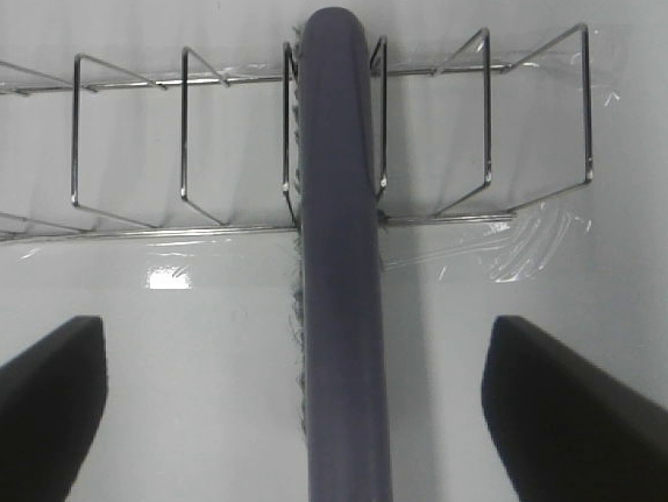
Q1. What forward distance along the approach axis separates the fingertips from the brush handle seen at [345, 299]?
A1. 9.4 centimeters

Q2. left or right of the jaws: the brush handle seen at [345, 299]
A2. right

